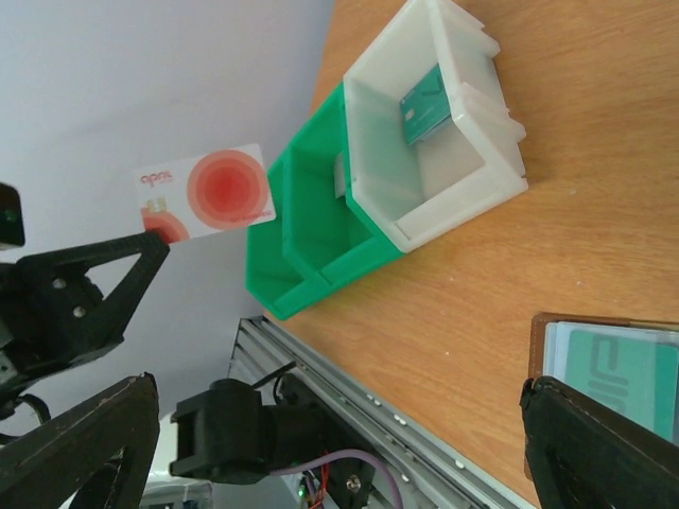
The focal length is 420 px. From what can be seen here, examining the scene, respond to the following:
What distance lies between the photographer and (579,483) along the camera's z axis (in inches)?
3.04

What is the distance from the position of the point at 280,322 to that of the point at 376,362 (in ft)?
0.763

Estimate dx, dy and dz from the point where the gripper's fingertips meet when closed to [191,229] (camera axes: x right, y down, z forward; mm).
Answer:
(-94, -48, 174)

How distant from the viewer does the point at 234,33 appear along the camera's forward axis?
0.651 metres

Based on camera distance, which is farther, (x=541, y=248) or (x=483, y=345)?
(x=483, y=345)

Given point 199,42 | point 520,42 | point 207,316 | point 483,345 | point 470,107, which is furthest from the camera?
point 207,316

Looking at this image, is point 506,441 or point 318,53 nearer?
point 506,441

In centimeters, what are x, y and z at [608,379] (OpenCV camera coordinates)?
(14.9, 7.0, 22.6)

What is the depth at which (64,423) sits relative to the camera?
6.9 centimetres

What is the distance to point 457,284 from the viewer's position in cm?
34.1

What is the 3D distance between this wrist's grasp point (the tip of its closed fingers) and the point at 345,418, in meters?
0.361

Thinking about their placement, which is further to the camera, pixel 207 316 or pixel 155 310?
pixel 207 316

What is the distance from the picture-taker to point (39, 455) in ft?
0.197

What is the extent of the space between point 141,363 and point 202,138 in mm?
368

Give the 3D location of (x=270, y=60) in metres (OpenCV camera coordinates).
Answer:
(-0.109, -0.314, 0.683)

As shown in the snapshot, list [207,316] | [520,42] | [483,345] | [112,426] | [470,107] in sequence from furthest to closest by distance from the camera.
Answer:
[207,316]
[520,42]
[483,345]
[470,107]
[112,426]

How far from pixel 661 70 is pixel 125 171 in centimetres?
61.2

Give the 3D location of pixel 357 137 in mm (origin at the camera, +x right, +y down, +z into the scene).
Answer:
(18, -101, 370)

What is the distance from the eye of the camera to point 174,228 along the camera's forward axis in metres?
0.269

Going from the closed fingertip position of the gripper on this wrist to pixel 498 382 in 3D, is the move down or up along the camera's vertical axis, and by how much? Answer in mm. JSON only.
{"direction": "down", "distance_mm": 59}

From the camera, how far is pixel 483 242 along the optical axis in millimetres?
327

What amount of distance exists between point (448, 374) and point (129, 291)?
0.241m

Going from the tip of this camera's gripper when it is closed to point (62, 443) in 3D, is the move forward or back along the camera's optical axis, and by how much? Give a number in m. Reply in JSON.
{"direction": "back", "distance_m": 0.031}

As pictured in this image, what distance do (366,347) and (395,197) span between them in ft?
0.522

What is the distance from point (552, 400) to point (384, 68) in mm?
366

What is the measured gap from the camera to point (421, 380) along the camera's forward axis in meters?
0.355

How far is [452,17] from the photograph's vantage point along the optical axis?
1.009 ft
